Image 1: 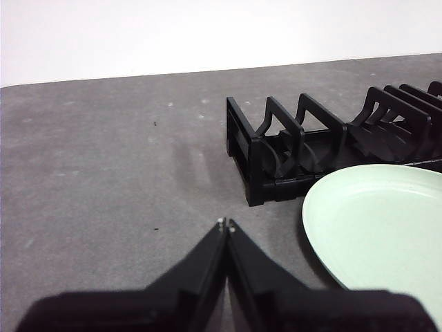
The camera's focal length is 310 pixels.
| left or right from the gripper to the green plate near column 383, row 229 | right |
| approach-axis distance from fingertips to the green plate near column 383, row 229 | 0.144 m |
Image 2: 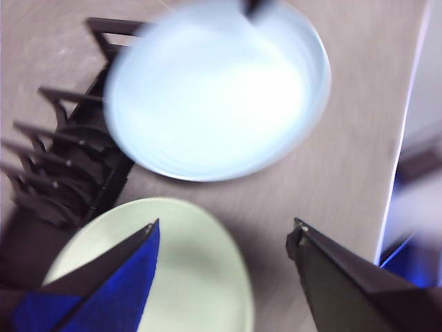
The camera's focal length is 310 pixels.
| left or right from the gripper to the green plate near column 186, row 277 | left |
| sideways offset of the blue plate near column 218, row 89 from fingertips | left 0.009 m |
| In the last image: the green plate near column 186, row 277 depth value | 0.297 m |
